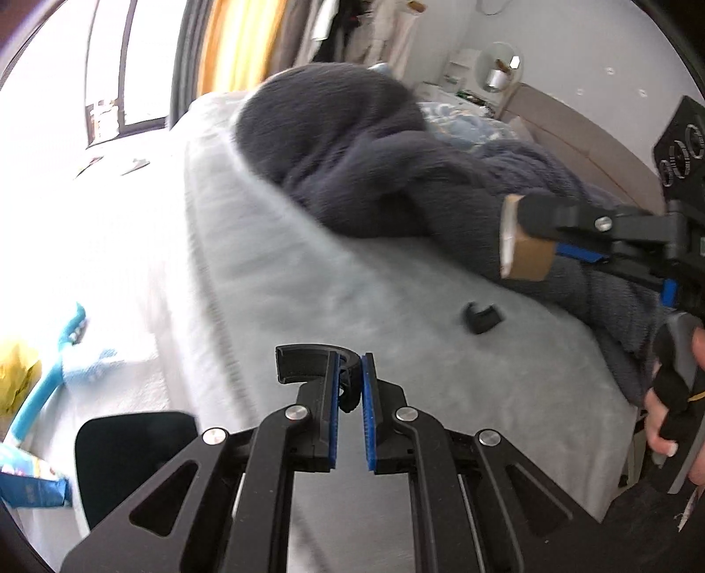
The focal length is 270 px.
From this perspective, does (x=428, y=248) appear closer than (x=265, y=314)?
No

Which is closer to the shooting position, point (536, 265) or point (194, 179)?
point (536, 265)

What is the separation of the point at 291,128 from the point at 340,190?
0.09 meters

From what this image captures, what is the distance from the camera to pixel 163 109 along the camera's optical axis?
131.0 centimetres

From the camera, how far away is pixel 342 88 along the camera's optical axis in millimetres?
223

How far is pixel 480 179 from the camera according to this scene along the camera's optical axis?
285 mm

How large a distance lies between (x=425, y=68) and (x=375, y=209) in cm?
247.6

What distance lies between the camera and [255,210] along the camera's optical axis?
27.1 cm

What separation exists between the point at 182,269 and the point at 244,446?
0.657 ft

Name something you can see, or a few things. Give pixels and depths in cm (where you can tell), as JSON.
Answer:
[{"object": "pale grey bed", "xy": [353, 282], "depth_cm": 22.6}, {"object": "round mirror", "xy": [499, 66]}, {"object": "grey blanket", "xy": [353, 154], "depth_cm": 22.0}, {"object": "black curved clip", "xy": [308, 363], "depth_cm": 13.3}]

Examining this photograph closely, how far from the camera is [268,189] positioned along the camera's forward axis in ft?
0.95

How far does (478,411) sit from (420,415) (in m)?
0.13

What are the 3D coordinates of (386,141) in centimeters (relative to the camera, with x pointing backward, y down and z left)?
(-21.6, -13.5, -3.2)

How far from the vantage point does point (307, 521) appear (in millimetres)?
105

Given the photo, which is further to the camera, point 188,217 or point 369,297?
point 188,217

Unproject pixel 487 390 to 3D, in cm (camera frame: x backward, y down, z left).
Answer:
(-18.4, 7.8, -10.8)

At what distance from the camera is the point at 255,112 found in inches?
9.12

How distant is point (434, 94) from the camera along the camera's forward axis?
1789 millimetres
